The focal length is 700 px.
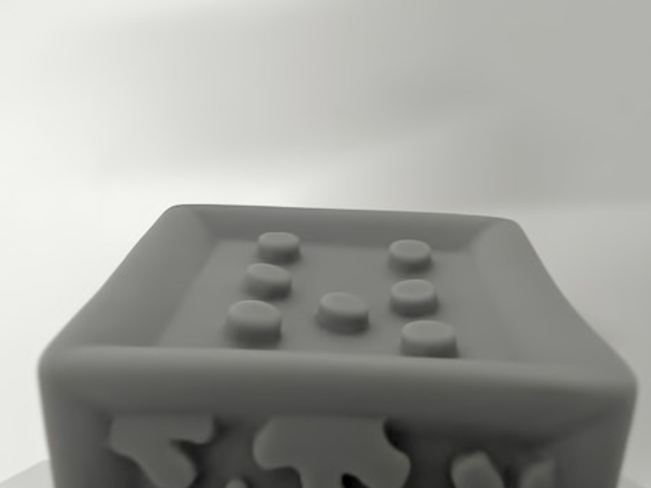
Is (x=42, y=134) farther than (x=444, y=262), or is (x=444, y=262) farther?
(x=42, y=134)

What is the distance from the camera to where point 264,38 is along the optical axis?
0.208 metres

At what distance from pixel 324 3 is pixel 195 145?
58 millimetres

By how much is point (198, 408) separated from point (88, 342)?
0.013 meters

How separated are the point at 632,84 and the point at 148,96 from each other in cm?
14.5

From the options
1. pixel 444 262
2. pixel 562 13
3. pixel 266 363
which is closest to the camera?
pixel 266 363

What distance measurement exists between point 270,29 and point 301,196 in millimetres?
51

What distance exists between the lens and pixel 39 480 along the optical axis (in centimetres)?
8.8

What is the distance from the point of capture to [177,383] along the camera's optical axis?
0.226 feet

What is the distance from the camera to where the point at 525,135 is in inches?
8.42

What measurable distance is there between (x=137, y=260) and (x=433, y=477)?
0.044m

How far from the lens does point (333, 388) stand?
0.225 ft

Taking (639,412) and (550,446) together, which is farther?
(639,412)

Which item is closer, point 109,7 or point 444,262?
point 444,262

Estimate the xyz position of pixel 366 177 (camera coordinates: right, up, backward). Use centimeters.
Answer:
(1.3, 2.1, -22.0)

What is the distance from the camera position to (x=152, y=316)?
78 millimetres

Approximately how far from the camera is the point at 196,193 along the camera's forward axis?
0.223m

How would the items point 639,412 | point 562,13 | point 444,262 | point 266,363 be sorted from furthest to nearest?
point 639,412, point 562,13, point 444,262, point 266,363

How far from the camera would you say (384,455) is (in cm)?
7.1

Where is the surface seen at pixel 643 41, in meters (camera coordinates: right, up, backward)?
(0.093, 0.059, -0.204)

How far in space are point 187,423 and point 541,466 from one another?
1.42 inches

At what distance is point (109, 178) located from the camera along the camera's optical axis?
222 millimetres

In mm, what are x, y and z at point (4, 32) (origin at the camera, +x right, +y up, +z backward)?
(-94, 62, -210)
